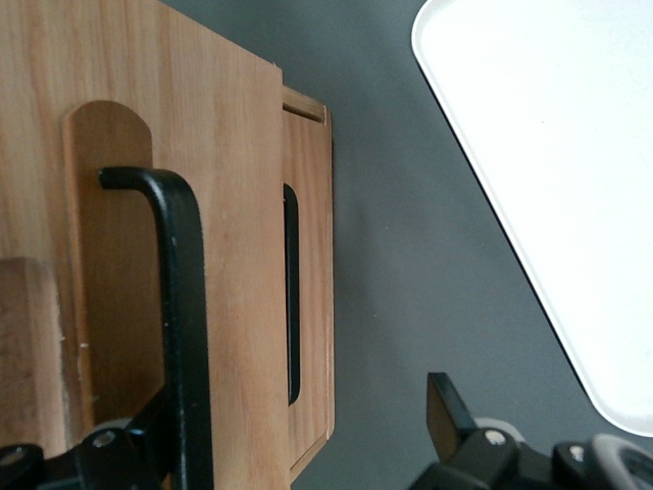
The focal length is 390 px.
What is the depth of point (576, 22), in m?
0.291
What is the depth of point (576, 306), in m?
0.309
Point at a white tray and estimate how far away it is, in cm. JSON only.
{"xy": [543, 82], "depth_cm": 30.5}
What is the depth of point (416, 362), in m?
0.378
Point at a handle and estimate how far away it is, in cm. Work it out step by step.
Location: (291, 208)
Opposite edges: (290, 188), (294, 401)
Span in the image = √((294 - 290)² + (401 - 188)²) = 213 px
Physical span ≈ 15.4 cm
Depth = focal length × physical span / span in the image = 390 × 15.4 / 213 = 28.2 cm
